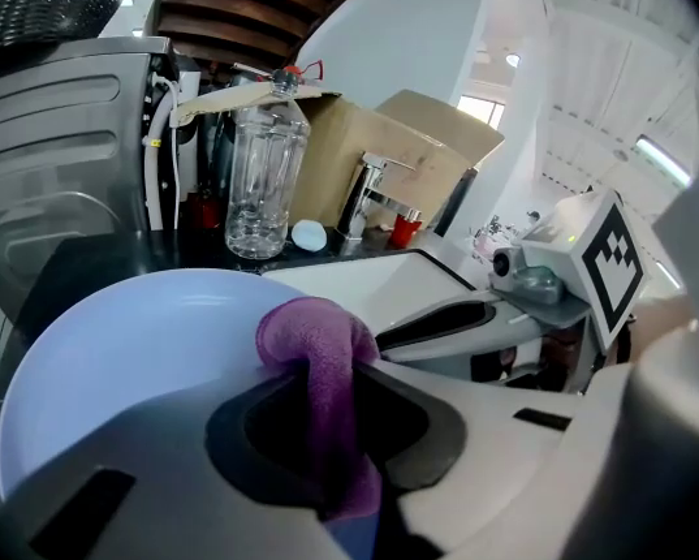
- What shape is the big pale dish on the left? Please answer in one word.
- Round
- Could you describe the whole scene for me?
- In the foreground, a gripper is holding a fuzzy purple cloth next to a large pale plate. Behind it are a white sink with a chrome faucet, an empty clear bottle and an open cardboard box on a dark counter. A grey appliance stands on the left, and a second gripper device with a black-and-white marker is on the right.
- Between the surface at x=396, y=301 and the purple cloth near x=319, y=335, what's closest to the camera? Tell me briefly.
- Closer: the purple cloth near x=319, y=335
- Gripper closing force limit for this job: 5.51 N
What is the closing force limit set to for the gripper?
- 5.51 N
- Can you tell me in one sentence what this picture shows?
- A gripper holds a purple cloth beside a pale round plate, with a sink, a faucet and a clear plastic bottle behind it.
- Which has the lower depth value, the surface at x=400, y=293 or the surface at x=327, y=349? Tell me briefly.
- Looks like the surface at x=327, y=349.
- Can you estimate how far the purple cloth near x=319, y=335 is from the surface at x=337, y=176? Tell me briefly.
- It comes to 34.6cm.
